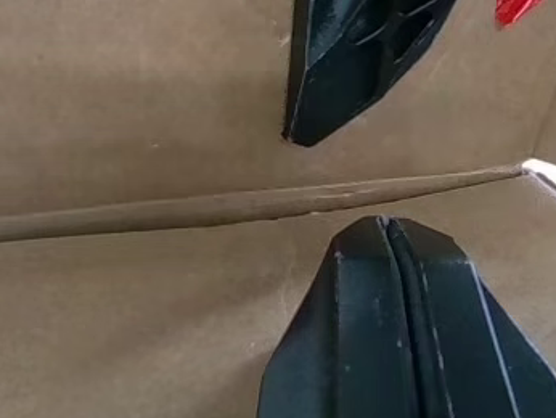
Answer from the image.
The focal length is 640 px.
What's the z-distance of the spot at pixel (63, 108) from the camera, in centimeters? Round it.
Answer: roughly 11 cm
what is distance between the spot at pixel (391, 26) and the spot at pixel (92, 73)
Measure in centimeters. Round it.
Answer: roughly 6 cm
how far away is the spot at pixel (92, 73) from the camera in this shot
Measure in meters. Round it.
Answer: roughly 0.11 m
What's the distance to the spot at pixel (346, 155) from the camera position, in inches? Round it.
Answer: roughly 6 in
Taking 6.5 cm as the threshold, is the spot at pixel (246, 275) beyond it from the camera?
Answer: yes
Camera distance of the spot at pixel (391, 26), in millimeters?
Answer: roughly 120 mm
